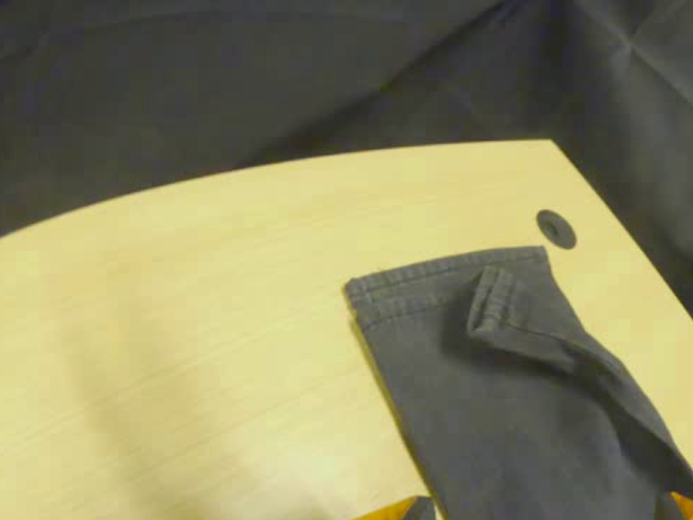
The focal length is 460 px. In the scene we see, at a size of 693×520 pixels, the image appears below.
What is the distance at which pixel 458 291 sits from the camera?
0.383 metres

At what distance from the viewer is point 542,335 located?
0.323m

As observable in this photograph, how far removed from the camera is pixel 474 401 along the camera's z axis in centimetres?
31.7

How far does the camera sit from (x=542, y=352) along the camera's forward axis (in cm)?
31.8

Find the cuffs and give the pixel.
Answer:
(468,288)

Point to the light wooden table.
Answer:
[171, 338]
